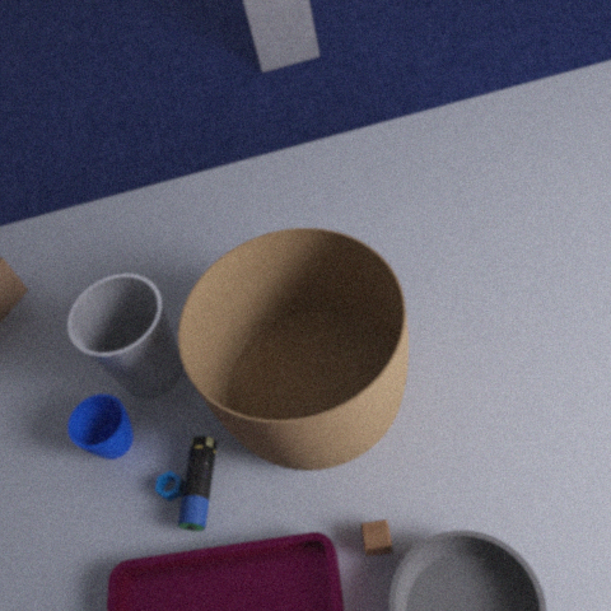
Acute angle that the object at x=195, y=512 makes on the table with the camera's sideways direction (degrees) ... 86 degrees
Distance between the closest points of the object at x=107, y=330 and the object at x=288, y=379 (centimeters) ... 2.3cm
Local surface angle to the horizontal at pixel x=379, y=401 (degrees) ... 88 degrees
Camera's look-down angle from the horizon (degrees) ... 54 degrees
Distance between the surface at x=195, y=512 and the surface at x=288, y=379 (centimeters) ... 13.4cm
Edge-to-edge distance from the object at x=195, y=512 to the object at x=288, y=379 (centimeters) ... 1.4cm
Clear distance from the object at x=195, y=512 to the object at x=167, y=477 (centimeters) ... 0.5cm
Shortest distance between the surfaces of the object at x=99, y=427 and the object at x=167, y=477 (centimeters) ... 3.9cm
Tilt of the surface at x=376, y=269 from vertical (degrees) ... 1 degree
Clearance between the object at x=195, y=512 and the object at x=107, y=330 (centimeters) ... 5.8cm
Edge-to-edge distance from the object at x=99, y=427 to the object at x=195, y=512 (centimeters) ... 5.1cm
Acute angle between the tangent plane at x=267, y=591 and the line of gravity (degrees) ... 90 degrees
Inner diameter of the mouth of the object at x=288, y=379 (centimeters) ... 16.3cm
